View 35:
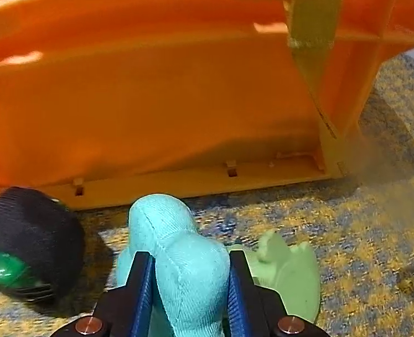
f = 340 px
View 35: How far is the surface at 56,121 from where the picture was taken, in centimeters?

The surface at 56,121 sits about 15.5 cm away.

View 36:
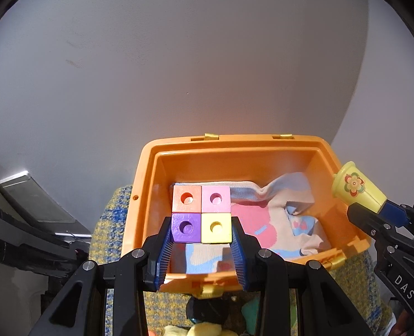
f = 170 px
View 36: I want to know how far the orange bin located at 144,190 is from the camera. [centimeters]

Depth: 18.0 cm.

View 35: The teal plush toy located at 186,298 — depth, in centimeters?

About 9.2 cm.

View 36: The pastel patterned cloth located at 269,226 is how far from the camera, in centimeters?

27.7 cm from the camera.

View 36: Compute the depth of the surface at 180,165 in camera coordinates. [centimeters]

It's roughly 24.5 cm from the lens.

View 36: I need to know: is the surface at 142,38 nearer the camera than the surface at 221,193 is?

no

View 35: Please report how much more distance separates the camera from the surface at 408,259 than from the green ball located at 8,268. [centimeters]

It's 3.8 cm deeper.

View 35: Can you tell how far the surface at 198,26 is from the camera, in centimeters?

That's 11.9 cm.

